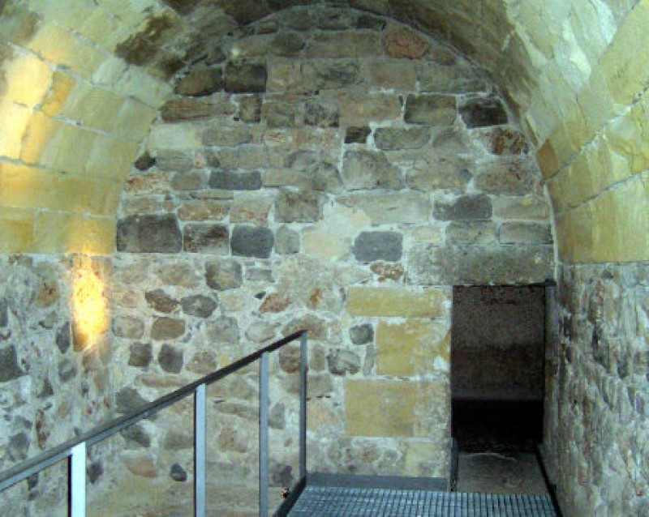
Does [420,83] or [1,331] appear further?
[420,83]

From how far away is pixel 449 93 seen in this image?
3.70 meters

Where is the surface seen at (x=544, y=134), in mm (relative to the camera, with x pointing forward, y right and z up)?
(3061, 987, 555)

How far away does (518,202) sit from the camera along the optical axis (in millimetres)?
3650

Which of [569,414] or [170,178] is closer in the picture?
[569,414]

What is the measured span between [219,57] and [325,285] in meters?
1.43

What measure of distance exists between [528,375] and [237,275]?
12.1 feet

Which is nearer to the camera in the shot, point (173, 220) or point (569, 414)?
point (569, 414)

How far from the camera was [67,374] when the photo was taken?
137 inches

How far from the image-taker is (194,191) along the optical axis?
3.88 meters

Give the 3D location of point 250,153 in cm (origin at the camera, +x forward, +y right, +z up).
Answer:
(383, -42, 59)

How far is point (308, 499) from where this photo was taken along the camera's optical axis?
3459mm

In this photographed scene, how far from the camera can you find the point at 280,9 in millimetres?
3754

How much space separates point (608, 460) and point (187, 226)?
2.49 metres

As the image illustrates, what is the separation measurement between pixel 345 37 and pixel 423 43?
0.43 metres

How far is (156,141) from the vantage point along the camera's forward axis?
3908 mm

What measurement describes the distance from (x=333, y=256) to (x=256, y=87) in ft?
3.42

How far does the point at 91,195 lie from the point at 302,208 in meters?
1.13

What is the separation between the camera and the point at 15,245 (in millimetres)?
3041

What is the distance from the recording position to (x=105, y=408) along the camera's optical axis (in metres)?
3.88

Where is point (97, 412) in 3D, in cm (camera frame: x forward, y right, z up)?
(378, -126, -85)
